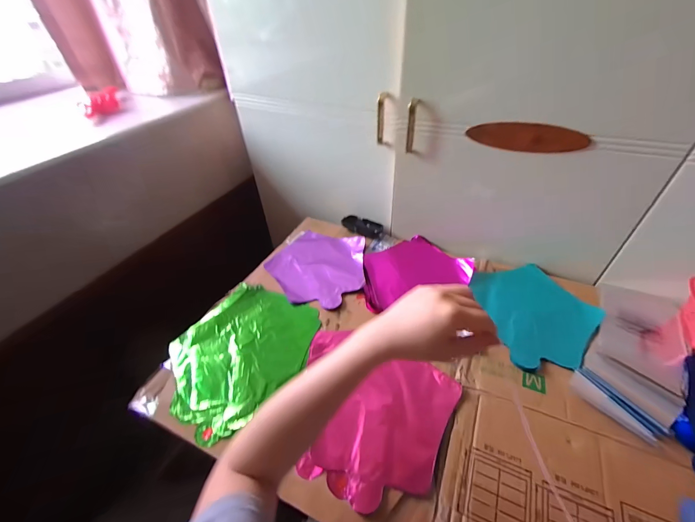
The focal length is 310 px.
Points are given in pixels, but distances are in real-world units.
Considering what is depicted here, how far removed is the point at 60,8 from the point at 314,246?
118.1 cm

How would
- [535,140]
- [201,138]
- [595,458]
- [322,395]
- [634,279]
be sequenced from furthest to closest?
1. [201,138]
2. [634,279]
3. [535,140]
4. [595,458]
5. [322,395]

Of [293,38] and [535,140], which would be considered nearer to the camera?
[535,140]

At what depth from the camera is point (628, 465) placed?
415 mm

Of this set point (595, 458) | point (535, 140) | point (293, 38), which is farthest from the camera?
point (293, 38)

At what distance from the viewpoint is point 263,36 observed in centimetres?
145.0

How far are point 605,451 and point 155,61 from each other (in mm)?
1495

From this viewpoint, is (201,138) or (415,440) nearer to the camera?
(415,440)

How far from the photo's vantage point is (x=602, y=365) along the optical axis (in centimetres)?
51.3

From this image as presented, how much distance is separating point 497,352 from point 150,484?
3.793 ft

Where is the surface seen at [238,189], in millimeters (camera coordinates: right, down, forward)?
(-418, -274, 1188)

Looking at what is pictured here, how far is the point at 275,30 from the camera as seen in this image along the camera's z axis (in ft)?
4.863

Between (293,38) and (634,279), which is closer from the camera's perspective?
(634,279)

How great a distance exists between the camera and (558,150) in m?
0.524

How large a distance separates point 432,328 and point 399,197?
526 millimetres

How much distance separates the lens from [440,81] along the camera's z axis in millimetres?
618

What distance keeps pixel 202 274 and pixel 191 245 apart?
0.104 metres

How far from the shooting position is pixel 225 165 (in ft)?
3.645

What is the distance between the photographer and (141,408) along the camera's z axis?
53.7 centimetres

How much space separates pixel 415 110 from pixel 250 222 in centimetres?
86.8

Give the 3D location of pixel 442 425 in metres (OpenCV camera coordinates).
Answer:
(0.142, 0.245, 0.462)

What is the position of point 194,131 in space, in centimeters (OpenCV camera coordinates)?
(-47.6, -40.5, 96.7)

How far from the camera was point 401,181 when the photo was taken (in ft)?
2.411
